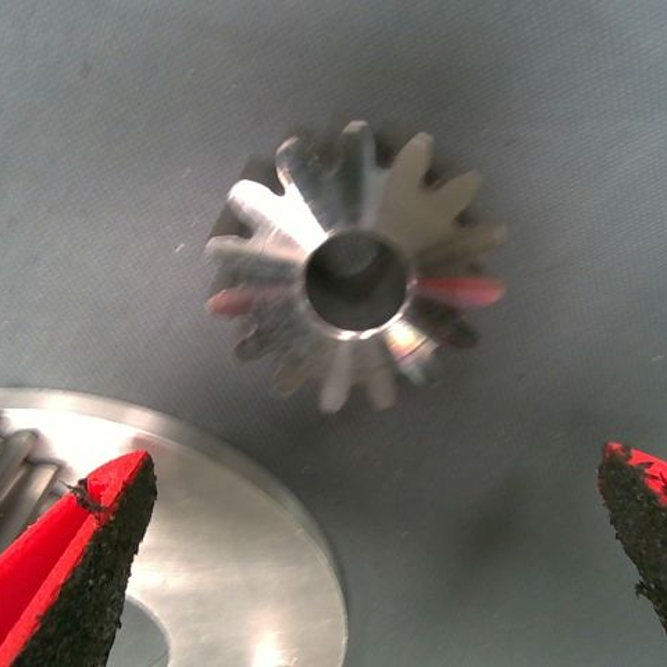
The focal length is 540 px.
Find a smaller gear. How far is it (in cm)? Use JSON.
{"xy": [356, 277], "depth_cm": 8.8}
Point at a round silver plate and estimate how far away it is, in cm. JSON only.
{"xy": [235, 587], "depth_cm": 12.6}
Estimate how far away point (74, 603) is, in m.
0.069
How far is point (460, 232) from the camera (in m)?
0.082
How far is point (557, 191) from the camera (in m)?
0.096
